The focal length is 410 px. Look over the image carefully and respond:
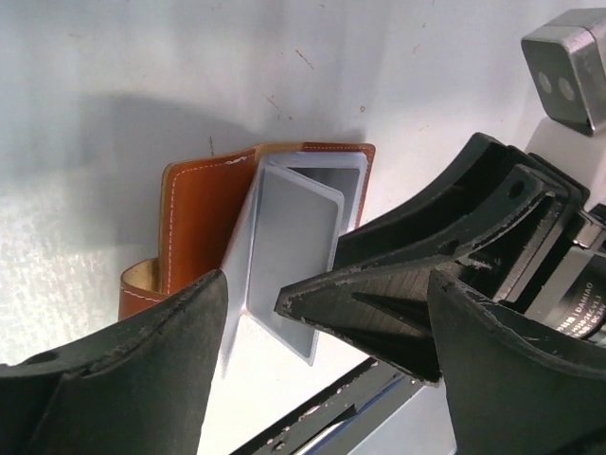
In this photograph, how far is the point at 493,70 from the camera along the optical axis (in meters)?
0.344

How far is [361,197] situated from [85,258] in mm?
172

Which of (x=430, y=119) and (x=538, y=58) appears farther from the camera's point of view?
(x=430, y=119)

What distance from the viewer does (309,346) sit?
218 mm

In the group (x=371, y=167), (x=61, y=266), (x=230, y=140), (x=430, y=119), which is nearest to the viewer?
(x=61, y=266)

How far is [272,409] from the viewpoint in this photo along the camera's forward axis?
0.323m

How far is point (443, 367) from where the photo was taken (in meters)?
0.125

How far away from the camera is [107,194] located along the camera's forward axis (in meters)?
0.174

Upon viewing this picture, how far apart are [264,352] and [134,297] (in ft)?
0.413

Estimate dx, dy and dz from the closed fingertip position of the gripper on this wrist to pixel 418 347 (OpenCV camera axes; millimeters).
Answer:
(44, 37, 35)

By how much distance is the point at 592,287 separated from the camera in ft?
0.544

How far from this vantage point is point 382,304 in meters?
0.180

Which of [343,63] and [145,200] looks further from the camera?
[343,63]

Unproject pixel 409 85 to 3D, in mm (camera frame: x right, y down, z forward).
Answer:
(73, -97, 275)

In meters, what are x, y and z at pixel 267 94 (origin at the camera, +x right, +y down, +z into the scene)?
(-0.017, -0.066, 0.204)

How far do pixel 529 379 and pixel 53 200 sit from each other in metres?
0.168

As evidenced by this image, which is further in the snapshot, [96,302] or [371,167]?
[371,167]

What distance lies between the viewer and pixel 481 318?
0.094 metres

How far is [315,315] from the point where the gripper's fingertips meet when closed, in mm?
47

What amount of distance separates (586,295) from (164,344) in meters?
0.170

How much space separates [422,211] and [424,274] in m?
0.037

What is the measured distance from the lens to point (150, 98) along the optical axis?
0.169 metres

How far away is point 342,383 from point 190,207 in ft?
0.872

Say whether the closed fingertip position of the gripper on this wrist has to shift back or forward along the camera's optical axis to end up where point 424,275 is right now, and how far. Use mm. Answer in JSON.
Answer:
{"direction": "forward", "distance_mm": 20}

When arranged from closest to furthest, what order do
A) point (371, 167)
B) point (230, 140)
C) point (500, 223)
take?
point (500, 223) < point (230, 140) < point (371, 167)

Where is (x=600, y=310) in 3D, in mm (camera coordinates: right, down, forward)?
(131, 36, 168)

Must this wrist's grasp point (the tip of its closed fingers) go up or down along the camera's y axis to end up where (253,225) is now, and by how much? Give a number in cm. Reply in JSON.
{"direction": "up", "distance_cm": 2.0}
